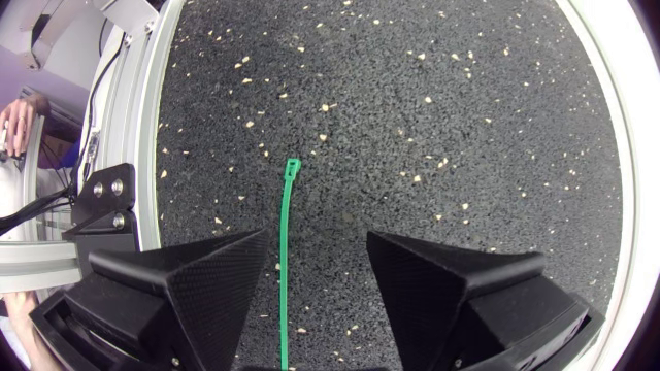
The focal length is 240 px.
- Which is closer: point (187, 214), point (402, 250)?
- Point (402, 250)
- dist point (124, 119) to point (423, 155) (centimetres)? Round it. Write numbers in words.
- Twenty-six centimetres
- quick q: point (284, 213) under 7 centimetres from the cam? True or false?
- False
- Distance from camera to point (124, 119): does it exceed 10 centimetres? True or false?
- True
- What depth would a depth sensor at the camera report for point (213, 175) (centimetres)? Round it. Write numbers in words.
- Seventeen centimetres
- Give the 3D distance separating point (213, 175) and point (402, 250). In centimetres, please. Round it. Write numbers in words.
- Fifteen centimetres
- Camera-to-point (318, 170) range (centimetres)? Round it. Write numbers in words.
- Sixteen centimetres
